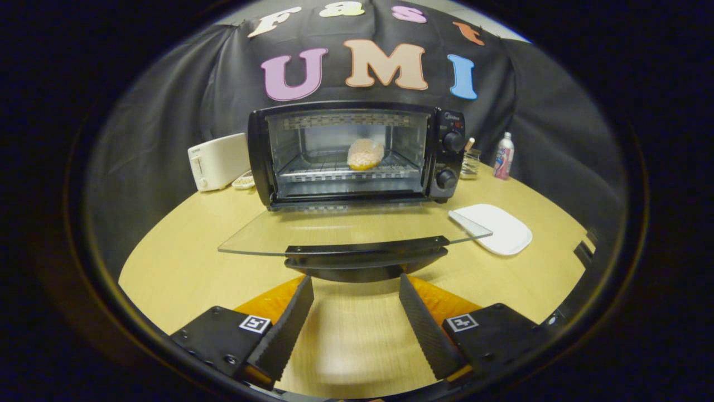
Find the true width of the food at (365, 154).
=> 0.058 meters
Which lies at the greater depth: the toaster oven or the food at (365, 154)?
=> the toaster oven
